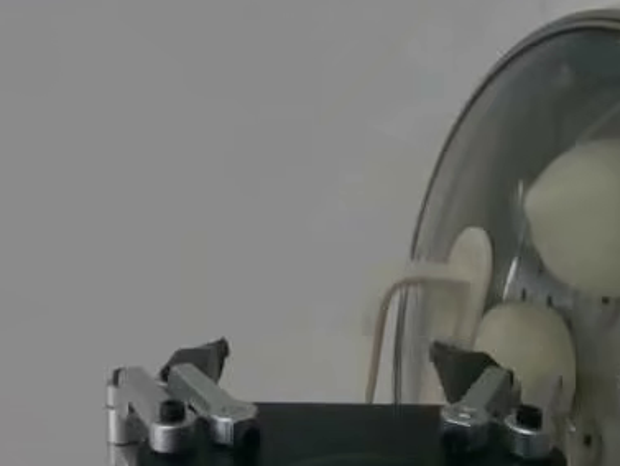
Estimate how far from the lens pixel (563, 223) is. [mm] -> ~257 mm
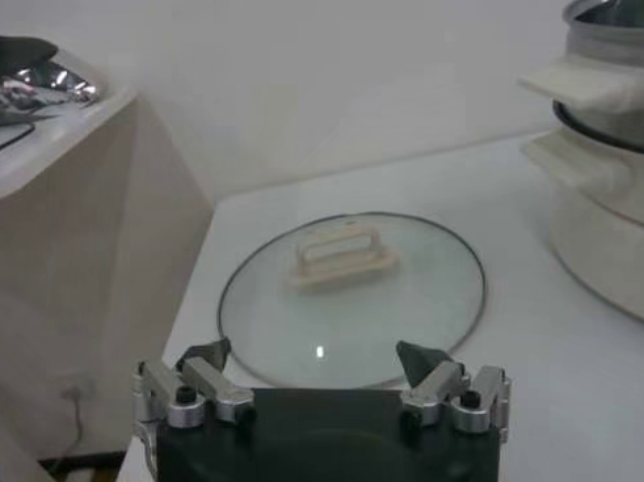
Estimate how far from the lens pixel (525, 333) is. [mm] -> ~375 mm
